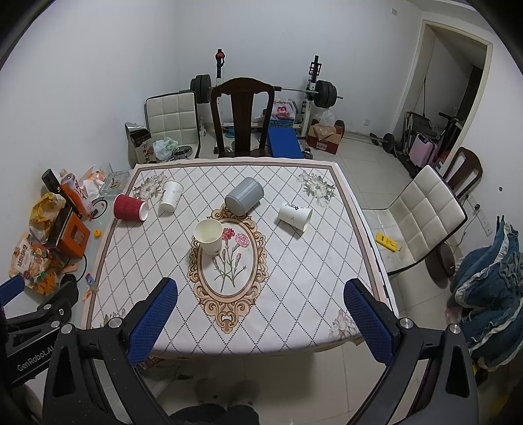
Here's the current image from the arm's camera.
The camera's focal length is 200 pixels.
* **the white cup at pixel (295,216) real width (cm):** 5.9
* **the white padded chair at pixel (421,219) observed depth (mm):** 849
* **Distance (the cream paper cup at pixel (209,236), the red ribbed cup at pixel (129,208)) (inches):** 11.9
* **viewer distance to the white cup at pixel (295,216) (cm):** 57.5
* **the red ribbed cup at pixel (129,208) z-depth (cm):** 54.2
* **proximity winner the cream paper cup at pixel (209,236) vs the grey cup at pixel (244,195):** cream paper cup
